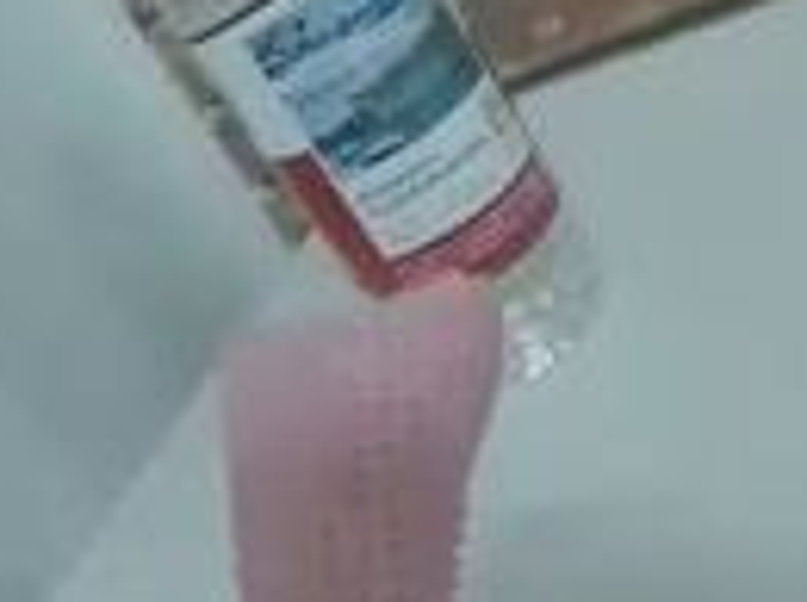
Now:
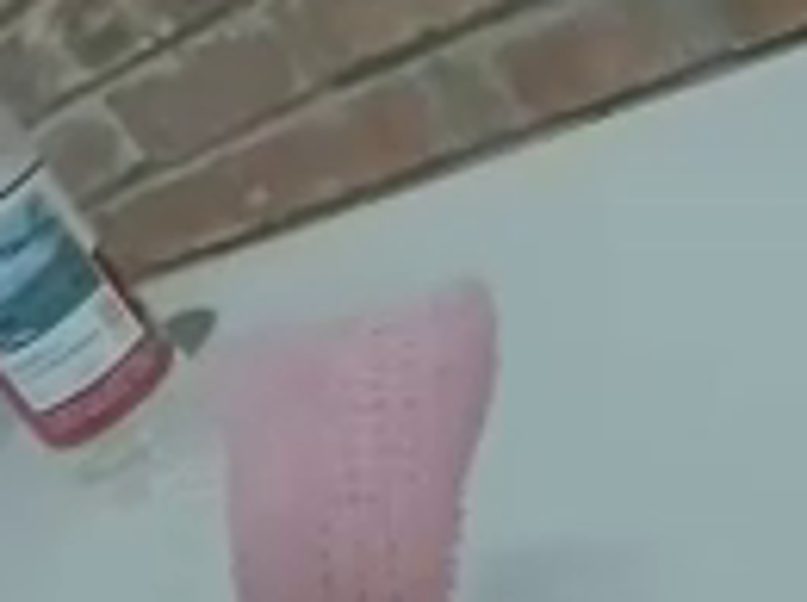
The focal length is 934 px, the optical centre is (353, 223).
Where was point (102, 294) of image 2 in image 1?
[484, 91]
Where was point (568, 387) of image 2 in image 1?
out of view
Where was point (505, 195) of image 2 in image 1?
out of view
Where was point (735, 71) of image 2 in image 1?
out of view
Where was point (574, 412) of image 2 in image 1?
out of view
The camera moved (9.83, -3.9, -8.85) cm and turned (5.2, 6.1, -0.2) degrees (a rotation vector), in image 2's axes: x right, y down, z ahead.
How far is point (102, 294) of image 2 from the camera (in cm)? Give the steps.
In image 1: (484, 91)
Lens distortion: small
Corrected for the turn = (484, 91) rotated by (-5.2, -6.1, 0.2) degrees = (383, 178)
Shift in x = 383 - 102 = 281 px
Pixels from centre = 383 - 353 = 30 px
Depth = (focal length * move right - pixels from centre * move ahead) / shift = (934 * 9.83 - 30 * (-8.85)) / 281 = (9181.22 - (-265.5)) / 281 = 9446.72 / 281 = 33.6 cm
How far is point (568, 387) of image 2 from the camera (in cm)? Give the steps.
In image 1: out of view, so can't triangulate
Depth ≈ 27.3 cm
